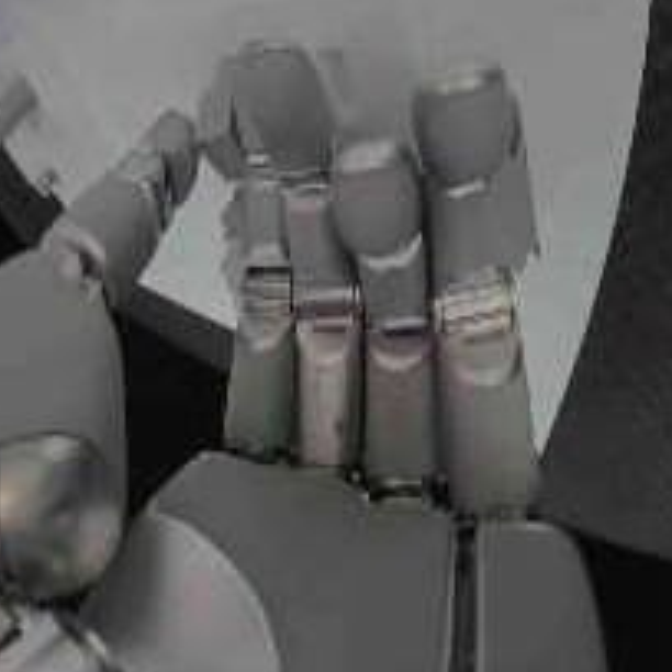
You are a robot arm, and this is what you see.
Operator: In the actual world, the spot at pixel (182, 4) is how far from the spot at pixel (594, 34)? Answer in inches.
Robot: around 4.6 in
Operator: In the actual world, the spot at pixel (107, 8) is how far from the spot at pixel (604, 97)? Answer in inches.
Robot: around 6.5 in
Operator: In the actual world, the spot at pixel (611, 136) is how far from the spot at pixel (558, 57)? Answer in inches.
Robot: around 0.9 in
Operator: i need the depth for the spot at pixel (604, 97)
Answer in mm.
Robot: around 95 mm
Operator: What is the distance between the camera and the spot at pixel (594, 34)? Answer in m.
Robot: around 0.085 m
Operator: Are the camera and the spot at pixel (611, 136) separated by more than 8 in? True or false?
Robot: false
